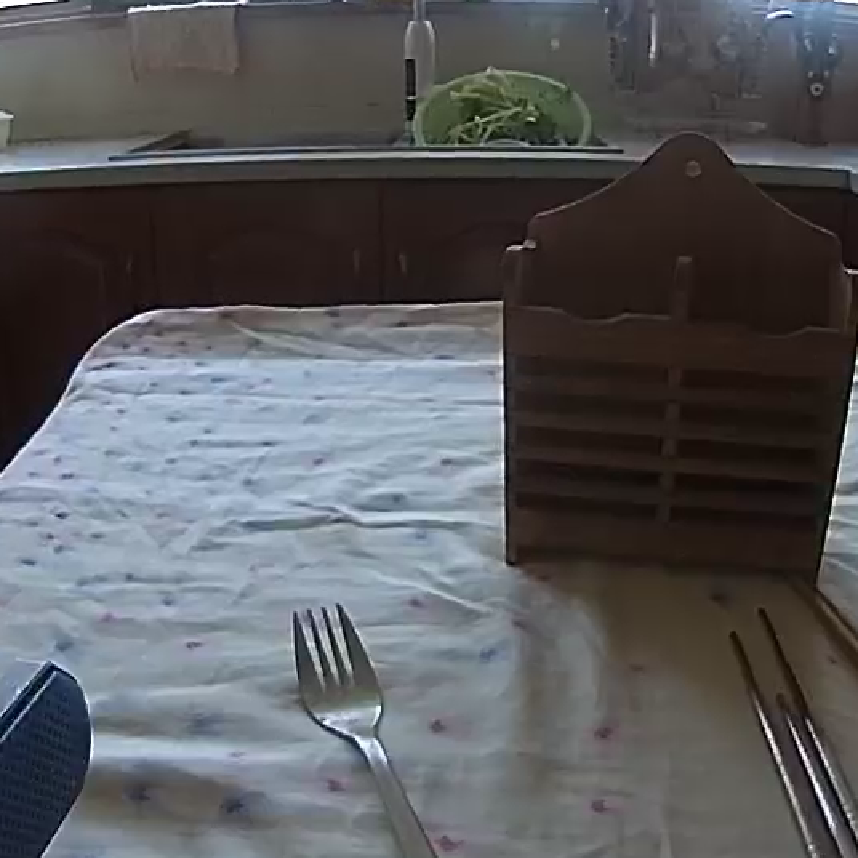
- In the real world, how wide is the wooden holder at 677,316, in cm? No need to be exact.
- I'd say 14 centimetres.
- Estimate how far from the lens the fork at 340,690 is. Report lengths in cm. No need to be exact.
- Depth: 34 centimetres.
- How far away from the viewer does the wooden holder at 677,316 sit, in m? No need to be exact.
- I'd estimate 0.39 metres.
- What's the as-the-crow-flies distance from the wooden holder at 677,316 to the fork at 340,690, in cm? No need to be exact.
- Estimated: 19 centimetres.
